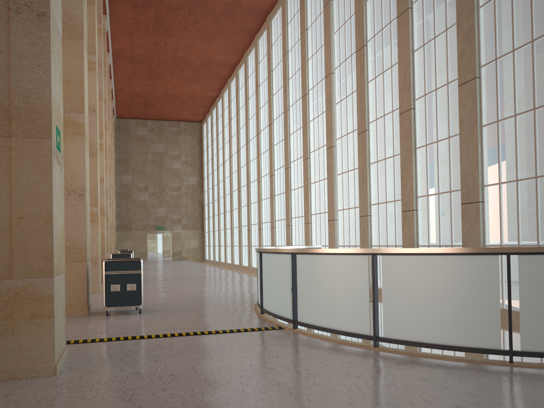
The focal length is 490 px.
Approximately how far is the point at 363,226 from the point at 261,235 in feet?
52.7

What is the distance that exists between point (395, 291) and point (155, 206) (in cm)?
5464

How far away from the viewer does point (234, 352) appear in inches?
334

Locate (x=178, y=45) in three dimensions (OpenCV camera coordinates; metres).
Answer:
(-7.23, -12.23, 38.89)

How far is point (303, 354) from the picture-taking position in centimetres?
819

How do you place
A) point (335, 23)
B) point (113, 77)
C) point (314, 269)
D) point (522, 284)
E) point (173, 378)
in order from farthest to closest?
point (113, 77), point (335, 23), point (314, 269), point (522, 284), point (173, 378)

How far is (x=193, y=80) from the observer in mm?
47070

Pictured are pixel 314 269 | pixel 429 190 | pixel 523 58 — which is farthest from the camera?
pixel 429 190

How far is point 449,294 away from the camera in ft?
25.7

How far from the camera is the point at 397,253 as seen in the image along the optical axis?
8386mm

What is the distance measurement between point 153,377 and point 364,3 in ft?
60.5

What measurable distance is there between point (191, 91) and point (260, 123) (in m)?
16.4

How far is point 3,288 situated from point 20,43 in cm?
360

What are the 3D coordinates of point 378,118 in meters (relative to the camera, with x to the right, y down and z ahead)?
(4.19, -3.35, 19.74)

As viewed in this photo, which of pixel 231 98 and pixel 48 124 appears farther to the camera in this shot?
pixel 231 98

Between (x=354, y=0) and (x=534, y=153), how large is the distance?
12303mm

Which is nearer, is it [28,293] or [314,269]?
[28,293]

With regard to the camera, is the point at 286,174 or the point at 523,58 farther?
the point at 286,174

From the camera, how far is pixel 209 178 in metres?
58.5

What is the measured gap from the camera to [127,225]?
59.4 m

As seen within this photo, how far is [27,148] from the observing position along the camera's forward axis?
7295 millimetres

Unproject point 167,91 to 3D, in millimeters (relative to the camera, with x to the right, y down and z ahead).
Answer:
(-10516, -11259, 50221)

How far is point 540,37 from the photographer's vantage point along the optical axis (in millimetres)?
12200
